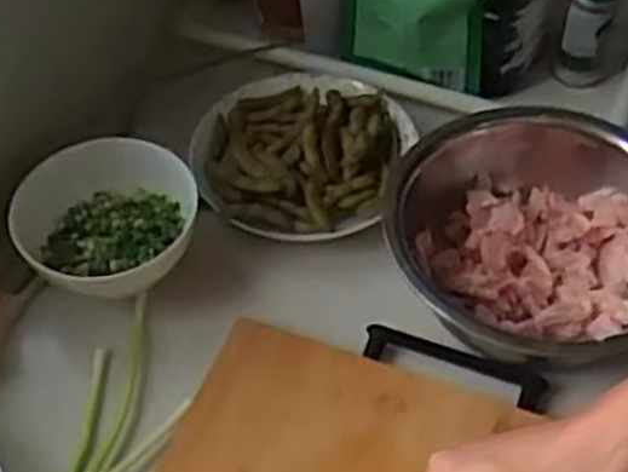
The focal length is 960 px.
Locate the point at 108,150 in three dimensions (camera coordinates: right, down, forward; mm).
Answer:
(-152, -63, 710)

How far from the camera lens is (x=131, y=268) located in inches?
26.25

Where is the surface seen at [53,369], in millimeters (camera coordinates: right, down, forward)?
(-183, 94, 676)

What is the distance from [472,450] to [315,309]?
0.25 m

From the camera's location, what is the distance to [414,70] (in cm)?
83.3

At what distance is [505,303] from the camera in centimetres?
68.5

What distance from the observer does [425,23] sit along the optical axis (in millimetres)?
761

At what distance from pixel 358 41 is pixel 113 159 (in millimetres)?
256

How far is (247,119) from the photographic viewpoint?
79.7 centimetres

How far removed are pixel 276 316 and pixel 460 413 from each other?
0.16 metres

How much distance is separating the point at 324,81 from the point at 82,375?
32.0 cm

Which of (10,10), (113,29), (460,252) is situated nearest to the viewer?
(460,252)

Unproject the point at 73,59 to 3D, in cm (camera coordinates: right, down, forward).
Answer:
(-21.5, -15.7, 85.6)

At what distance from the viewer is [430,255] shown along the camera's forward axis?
69.6 cm

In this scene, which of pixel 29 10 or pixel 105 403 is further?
pixel 29 10

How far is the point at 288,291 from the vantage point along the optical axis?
71.6cm

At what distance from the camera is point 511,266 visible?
2.324 ft

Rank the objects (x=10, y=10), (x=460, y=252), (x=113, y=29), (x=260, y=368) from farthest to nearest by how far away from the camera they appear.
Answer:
(x=113, y=29) → (x=10, y=10) → (x=460, y=252) → (x=260, y=368)

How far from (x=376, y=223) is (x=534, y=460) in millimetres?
296

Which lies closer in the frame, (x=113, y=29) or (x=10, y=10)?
(x=10, y=10)

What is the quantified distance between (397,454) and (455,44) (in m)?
0.35

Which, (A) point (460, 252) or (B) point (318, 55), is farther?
(B) point (318, 55)

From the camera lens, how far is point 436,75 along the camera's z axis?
2.717 ft
